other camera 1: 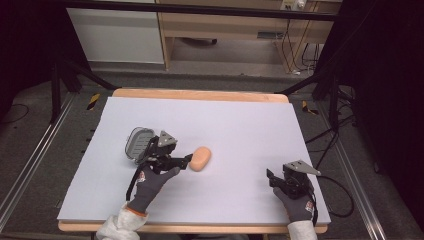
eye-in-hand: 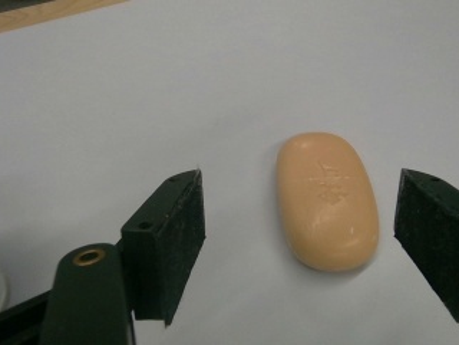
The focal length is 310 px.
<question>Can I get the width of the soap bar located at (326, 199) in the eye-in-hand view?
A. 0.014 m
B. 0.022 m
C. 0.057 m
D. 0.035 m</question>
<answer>C.</answer>
